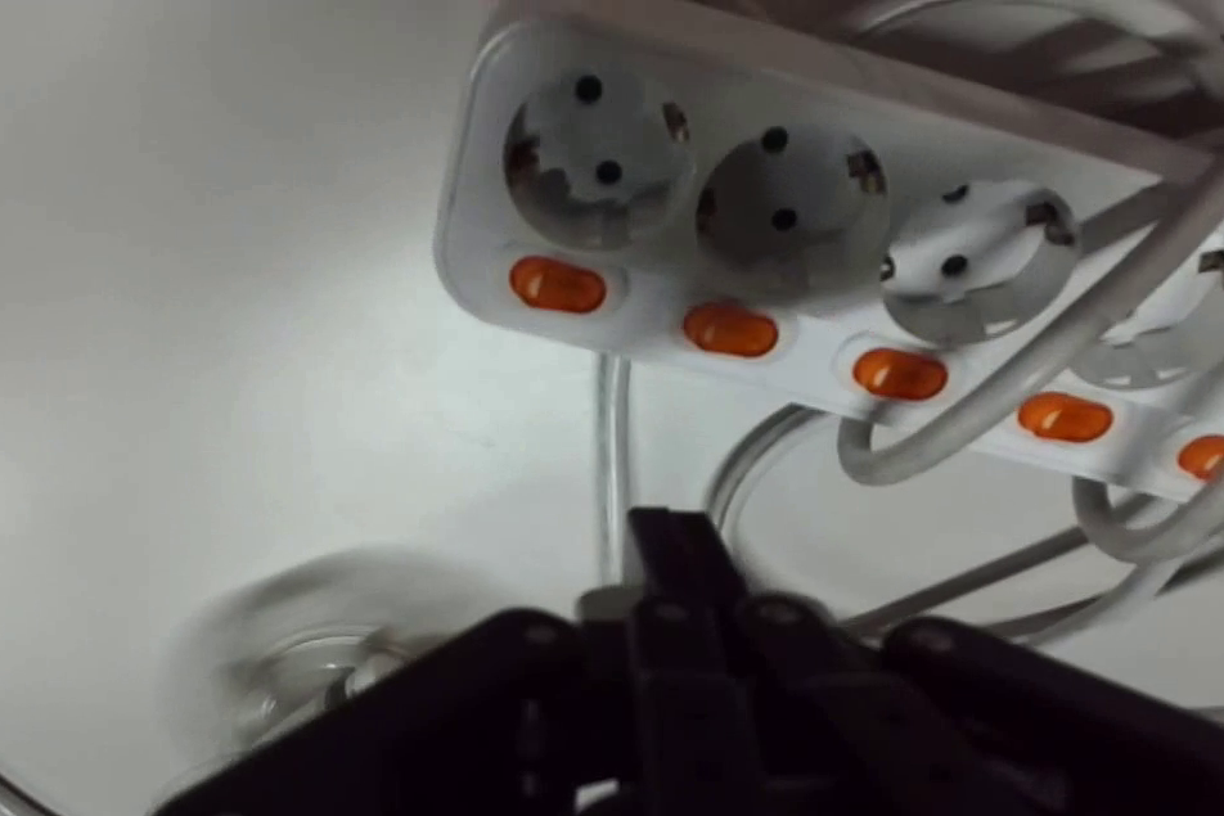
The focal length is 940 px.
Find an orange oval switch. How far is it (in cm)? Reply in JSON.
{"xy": [558, 287], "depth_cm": 21.9}
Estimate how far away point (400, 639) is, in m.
0.331
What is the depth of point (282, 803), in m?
0.090
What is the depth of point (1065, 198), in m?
0.194
